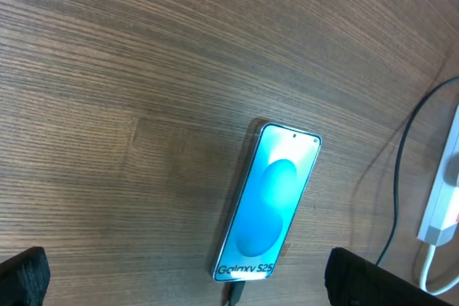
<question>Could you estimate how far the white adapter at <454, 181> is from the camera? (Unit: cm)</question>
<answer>36.8 centimeters</answer>
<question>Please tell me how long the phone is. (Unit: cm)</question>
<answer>14.3 centimeters</answer>
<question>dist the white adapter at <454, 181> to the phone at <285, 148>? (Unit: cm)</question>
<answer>29.8 centimeters</answer>
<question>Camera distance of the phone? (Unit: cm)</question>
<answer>23.4 centimeters</answer>
